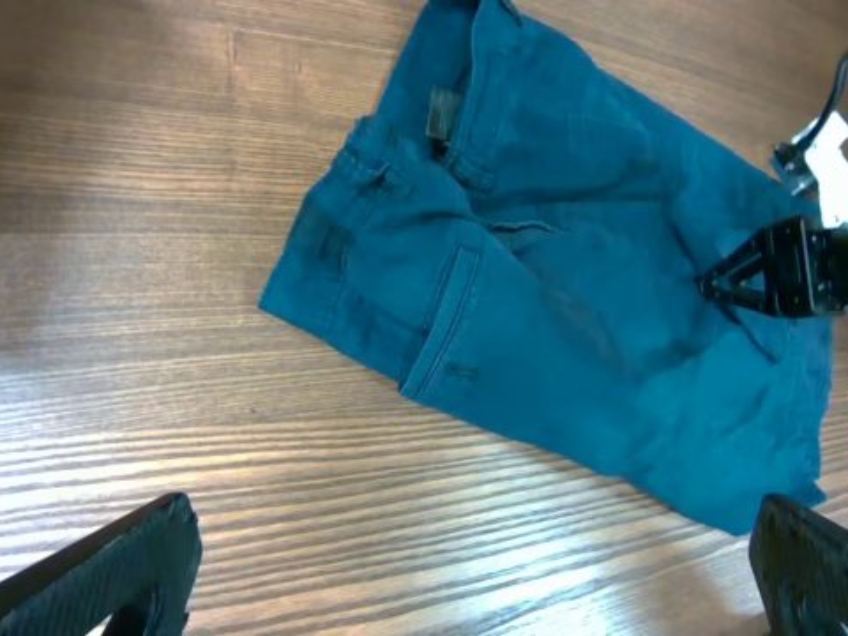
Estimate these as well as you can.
In this image, the fabric near <500, 249> sits on the gripper's right.
The remaining forward travel before the fingers are even with the fabric near <500, 249> is two hundred thirty-four millimetres.
